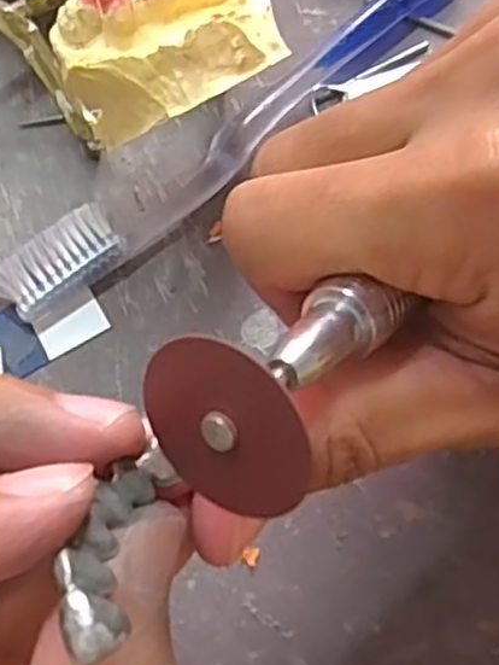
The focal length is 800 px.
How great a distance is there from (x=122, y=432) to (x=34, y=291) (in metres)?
0.118

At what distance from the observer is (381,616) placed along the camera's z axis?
0.207 meters

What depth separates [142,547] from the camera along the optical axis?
0.110 meters

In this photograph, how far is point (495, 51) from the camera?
0.121 metres

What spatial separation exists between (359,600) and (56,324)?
0.354 ft

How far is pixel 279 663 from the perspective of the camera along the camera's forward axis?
0.203 meters

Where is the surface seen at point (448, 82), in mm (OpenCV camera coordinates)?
(32, -41, 126)

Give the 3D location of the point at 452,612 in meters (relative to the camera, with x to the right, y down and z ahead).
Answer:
(0.050, 0.068, 0.209)

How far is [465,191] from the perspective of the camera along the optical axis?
0.113 meters

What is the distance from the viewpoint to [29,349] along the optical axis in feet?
0.729

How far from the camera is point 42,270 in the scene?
0.220m

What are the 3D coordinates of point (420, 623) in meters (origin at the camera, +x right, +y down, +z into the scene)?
(0.041, 0.070, 0.207)

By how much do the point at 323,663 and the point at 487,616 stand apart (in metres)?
0.042

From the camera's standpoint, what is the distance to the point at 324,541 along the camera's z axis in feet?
0.698

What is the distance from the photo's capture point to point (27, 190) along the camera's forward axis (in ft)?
0.782

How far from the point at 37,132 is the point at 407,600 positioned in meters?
0.171
